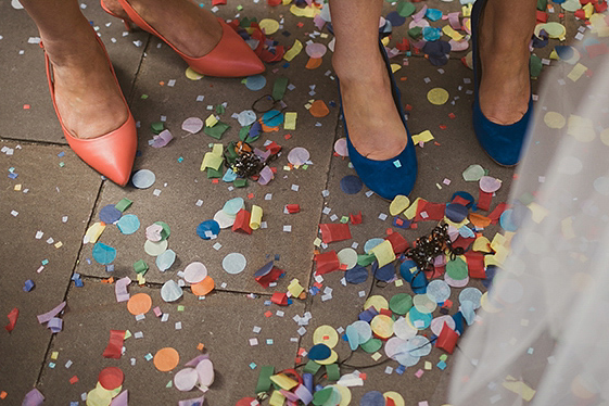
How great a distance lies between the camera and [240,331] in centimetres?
129

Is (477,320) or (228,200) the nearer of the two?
(477,320)

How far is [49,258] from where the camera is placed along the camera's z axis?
140 cm

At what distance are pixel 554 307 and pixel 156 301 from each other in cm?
69

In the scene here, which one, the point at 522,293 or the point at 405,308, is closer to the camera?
the point at 522,293

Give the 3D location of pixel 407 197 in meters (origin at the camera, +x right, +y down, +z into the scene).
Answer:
(0.20, -0.01, 1.38)

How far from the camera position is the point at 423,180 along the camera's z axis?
1407mm

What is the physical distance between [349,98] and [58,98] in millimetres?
569

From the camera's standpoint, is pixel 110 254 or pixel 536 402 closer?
pixel 536 402

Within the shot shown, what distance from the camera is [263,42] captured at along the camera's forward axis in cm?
162

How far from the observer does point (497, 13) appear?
129 centimetres

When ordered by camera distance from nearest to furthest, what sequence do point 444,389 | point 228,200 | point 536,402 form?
1. point 536,402
2. point 444,389
3. point 228,200

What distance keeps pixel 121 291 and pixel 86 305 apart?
64mm

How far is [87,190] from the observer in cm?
147

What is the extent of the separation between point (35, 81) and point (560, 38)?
115cm

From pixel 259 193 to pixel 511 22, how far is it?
1.87 ft

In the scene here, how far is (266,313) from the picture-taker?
130 centimetres

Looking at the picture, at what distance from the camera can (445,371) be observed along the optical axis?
1.21m

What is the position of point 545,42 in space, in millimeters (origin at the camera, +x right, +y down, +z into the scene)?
(530, -352, 1552)

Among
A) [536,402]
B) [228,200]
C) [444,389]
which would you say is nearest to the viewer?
[536,402]

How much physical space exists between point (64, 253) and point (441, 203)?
70cm

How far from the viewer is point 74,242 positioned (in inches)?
55.7

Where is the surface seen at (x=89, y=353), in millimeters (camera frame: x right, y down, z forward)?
(-361, 253, 1300)
